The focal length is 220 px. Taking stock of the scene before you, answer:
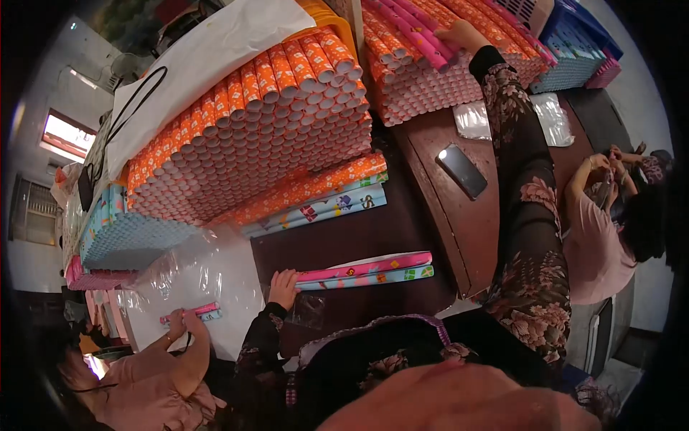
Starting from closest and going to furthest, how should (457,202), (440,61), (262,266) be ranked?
1. (440,61)
2. (457,202)
3. (262,266)

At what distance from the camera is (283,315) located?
0.609 m

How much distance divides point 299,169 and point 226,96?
30.3 centimetres

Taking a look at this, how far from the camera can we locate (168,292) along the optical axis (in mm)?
733

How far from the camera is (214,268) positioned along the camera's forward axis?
0.703 metres

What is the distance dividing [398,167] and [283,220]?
391 mm

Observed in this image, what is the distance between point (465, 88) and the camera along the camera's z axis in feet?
1.598

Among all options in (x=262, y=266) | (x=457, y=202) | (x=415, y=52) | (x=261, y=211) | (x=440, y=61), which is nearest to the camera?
(x=440, y=61)

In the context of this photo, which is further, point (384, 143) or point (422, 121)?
point (384, 143)

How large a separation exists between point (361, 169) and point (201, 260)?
0.678 metres

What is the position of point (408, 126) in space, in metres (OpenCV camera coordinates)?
(0.188, -0.262, 0.586)

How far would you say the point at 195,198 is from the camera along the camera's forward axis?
48.7 centimetres

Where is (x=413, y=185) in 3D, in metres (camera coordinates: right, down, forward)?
(0.221, -0.097, 0.679)

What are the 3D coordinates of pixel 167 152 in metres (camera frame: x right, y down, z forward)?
(-0.331, -0.120, 0.301)

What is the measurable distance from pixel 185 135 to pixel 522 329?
0.521 m

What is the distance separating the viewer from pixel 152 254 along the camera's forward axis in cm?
72.6

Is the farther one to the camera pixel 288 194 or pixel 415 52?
pixel 288 194

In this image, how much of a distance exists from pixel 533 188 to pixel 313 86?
33.3cm

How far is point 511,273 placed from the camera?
0.570ft

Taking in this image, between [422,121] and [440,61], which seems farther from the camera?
[422,121]

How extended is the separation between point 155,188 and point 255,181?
10.57 inches

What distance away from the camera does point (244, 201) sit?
0.639 m

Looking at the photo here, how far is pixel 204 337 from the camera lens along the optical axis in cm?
61.3
